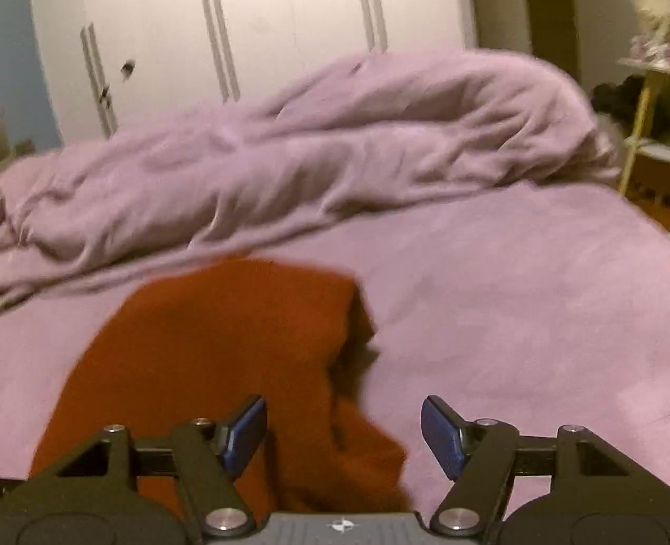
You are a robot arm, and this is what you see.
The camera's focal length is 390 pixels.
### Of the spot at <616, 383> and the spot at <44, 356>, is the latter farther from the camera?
Yes

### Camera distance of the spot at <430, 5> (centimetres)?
Around 160.6 centimetres

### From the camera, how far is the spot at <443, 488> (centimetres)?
Around 18.1 centimetres

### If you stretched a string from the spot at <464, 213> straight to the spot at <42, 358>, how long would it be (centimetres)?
Around 54.8 centimetres

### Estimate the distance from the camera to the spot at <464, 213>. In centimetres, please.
Around 45.5 centimetres

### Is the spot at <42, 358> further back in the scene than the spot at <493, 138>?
No

